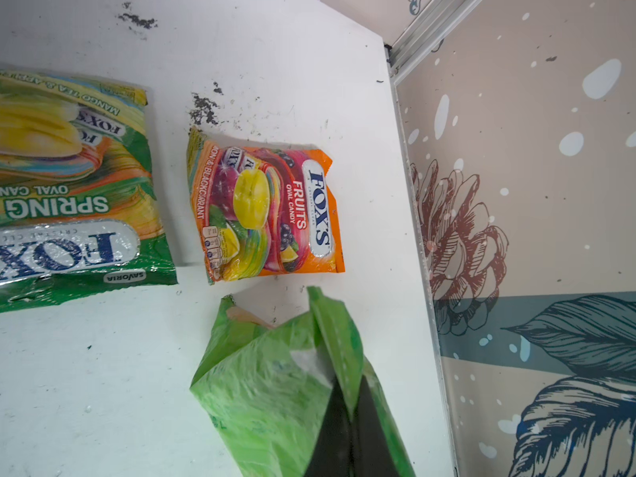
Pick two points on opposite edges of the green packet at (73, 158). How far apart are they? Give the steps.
Physical span ≈ 14.7 cm
Opposite edges: (73, 77), (73, 298)
Apparent span = 298 − 77 = 221 px
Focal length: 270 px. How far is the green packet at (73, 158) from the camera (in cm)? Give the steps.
Distance = focal length × physical span ÷ apparent span = 270 × 14.7 ÷ 221 = 18.0 cm
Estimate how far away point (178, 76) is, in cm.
25.9
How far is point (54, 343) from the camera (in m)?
0.18
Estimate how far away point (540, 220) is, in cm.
32.2
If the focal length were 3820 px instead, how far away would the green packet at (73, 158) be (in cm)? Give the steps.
Distance = focal length × physical span ÷ apparent span = 3820 × 14.7 ÷ 221 = 254.1 cm
